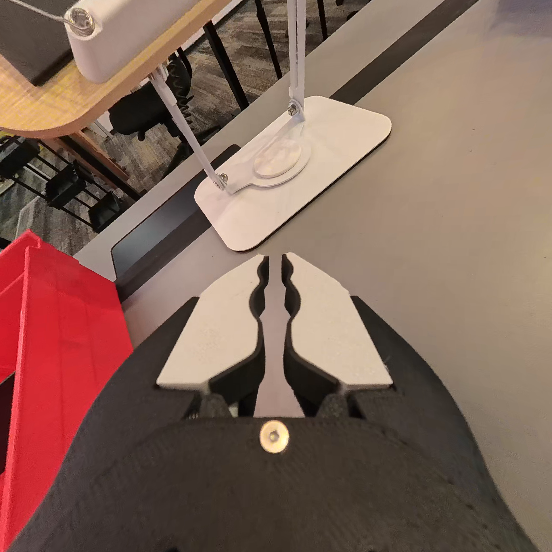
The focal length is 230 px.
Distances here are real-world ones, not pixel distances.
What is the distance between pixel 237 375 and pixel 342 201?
210 millimetres

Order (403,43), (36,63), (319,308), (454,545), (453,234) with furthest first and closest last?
(403,43) → (453,234) → (36,63) → (319,308) → (454,545)

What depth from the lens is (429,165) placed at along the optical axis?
21.3cm

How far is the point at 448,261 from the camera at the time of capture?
0.563 feet

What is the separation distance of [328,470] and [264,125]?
40.7 cm

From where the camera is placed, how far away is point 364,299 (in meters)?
0.183

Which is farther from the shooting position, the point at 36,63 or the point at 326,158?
the point at 326,158

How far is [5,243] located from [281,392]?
170.0cm

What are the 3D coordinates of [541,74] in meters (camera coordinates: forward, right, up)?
(0.210, 0.241, 0.183)

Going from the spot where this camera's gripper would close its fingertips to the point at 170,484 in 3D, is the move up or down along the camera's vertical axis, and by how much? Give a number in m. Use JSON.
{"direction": "down", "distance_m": 0.049}

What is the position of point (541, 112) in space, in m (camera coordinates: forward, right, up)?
(0.195, 0.223, 0.138)

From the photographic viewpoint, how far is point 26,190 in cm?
334.9

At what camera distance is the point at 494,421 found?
0.127m

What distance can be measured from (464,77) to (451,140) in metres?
0.093

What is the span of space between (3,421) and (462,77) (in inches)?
21.12

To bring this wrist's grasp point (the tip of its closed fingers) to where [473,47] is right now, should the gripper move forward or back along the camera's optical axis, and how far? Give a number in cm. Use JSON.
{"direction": "forward", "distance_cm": 11.5}

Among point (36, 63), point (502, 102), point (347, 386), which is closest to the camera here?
point (347, 386)

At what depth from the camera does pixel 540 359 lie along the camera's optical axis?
0.429 ft

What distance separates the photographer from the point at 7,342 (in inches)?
11.14

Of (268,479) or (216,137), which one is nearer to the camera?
(268,479)

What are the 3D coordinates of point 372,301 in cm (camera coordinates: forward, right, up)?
(18.0, 7.5, -2.0)

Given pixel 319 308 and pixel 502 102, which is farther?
pixel 502 102

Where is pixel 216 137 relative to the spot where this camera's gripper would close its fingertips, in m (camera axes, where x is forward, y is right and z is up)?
(0.249, -0.101, 0.223)

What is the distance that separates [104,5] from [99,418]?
180 mm

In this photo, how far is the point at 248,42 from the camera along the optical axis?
8.684ft

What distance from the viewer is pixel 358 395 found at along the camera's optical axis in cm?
6.0

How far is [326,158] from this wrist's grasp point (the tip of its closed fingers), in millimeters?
181
